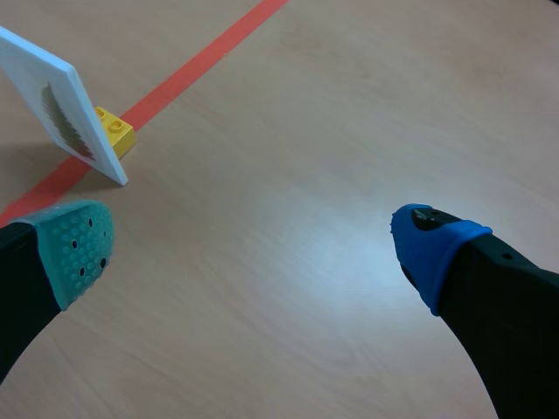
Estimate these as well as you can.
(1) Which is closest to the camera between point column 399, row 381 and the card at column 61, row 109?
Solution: card at column 61, row 109
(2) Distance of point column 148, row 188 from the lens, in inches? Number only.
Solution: 10.5
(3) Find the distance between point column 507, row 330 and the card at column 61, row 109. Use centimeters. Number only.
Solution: 23.7
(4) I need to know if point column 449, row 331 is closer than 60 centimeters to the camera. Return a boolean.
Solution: true
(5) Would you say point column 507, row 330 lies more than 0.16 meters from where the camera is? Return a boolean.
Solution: false
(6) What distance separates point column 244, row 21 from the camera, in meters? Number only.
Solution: 0.350
